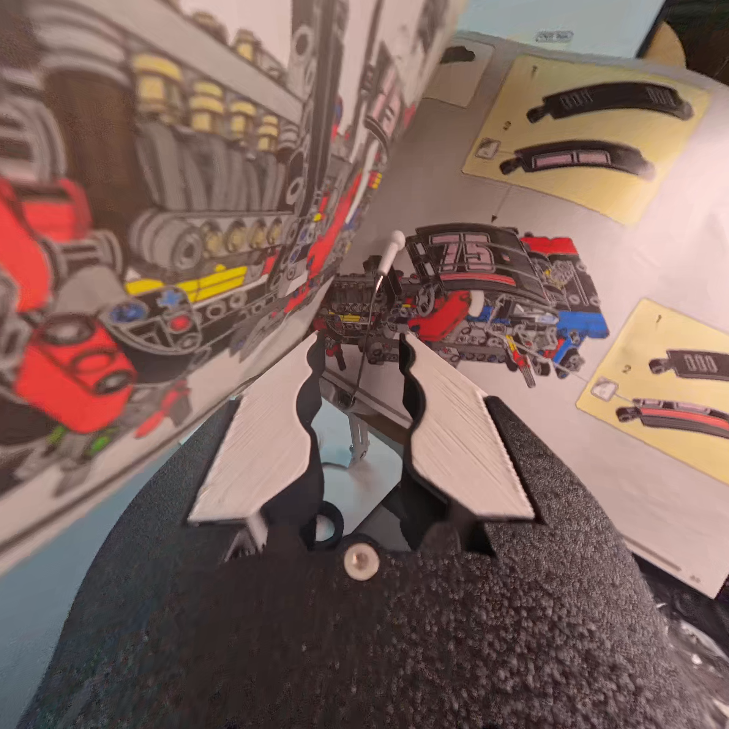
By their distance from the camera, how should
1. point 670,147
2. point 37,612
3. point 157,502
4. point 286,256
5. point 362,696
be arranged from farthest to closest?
point 37,612
point 670,147
point 286,256
point 157,502
point 362,696

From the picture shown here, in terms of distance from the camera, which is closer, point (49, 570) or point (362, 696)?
point (362, 696)

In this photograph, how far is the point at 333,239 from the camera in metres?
0.116

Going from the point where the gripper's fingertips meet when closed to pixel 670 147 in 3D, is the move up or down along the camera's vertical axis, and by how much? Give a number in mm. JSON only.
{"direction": "up", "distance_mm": 78}

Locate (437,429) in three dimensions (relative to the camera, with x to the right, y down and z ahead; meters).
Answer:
(0.020, 0.018, 0.083)

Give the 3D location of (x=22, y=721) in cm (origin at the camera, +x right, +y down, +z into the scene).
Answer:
(-4.4, 4.6, 4.0)

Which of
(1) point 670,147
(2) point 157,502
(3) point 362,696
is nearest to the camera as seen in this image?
(3) point 362,696

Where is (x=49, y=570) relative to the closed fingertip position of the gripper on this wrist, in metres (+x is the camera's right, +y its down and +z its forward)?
(-0.219, 0.158, 0.060)

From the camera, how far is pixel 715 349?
0.450ft

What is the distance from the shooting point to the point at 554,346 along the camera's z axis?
14.5 cm

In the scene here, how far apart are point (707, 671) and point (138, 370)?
40.4 centimetres

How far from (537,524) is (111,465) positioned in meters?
0.095

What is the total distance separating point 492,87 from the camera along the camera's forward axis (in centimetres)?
14.7

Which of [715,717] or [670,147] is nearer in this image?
[670,147]

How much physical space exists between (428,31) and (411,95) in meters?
0.015

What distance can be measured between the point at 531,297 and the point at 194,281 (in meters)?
0.140

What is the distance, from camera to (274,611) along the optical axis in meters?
0.046

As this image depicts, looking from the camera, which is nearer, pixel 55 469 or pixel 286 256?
pixel 55 469

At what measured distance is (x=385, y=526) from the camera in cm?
28.8

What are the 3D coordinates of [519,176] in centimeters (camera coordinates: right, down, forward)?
(7.2, -8.8, 14.3)

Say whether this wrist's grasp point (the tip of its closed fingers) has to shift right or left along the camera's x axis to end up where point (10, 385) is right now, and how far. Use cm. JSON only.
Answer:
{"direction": "left", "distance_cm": 4.8}

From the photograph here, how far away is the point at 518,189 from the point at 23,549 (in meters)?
0.203

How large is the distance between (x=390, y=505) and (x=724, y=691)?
25.9cm

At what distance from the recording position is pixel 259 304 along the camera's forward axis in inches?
3.56

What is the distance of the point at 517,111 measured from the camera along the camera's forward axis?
5.63 inches

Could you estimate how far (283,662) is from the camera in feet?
0.135

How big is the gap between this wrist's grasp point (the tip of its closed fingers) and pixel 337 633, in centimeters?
12.1
